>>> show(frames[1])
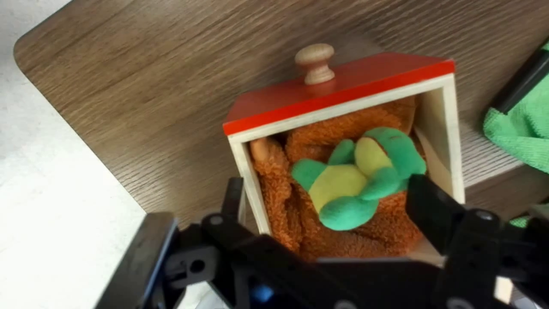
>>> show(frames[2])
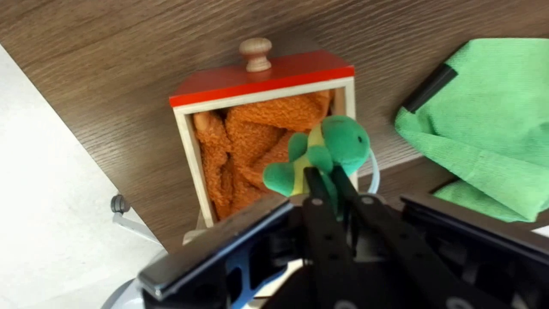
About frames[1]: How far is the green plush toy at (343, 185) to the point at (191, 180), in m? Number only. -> 0.163
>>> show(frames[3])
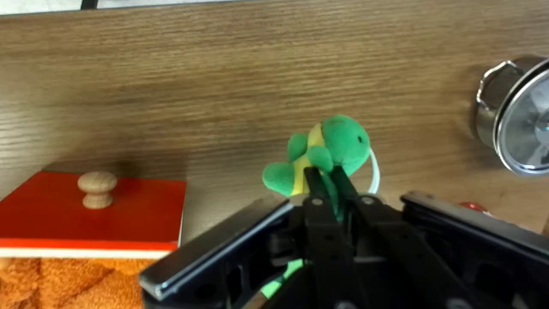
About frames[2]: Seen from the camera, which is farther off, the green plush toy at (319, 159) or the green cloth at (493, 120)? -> green cloth
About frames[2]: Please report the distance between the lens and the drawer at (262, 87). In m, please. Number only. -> 0.187
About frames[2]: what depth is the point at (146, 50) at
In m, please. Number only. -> 0.265
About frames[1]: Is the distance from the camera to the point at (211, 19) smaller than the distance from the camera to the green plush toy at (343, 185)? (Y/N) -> N.
